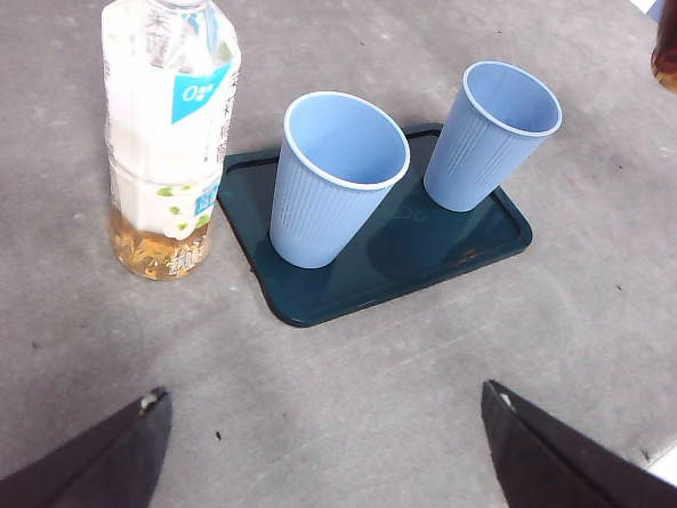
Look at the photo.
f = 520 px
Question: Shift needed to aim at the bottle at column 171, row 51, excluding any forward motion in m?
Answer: 0.069 left, 0.083 up

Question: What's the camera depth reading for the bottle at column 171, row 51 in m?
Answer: 0.227

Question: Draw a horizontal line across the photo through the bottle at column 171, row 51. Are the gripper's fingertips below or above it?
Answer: below

